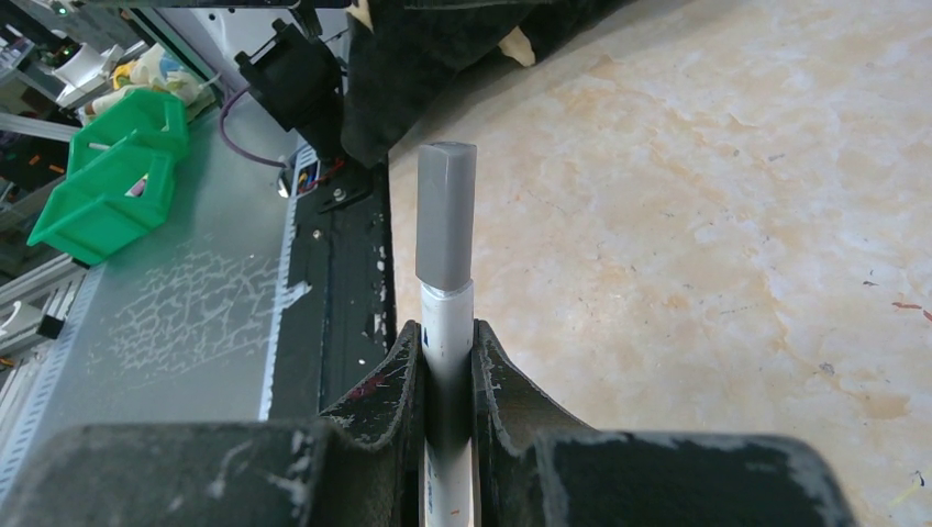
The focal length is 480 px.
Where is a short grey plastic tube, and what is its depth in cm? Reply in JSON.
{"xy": [447, 158], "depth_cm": 9.4}
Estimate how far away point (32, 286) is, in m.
0.711
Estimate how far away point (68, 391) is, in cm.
55.2
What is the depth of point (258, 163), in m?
0.644
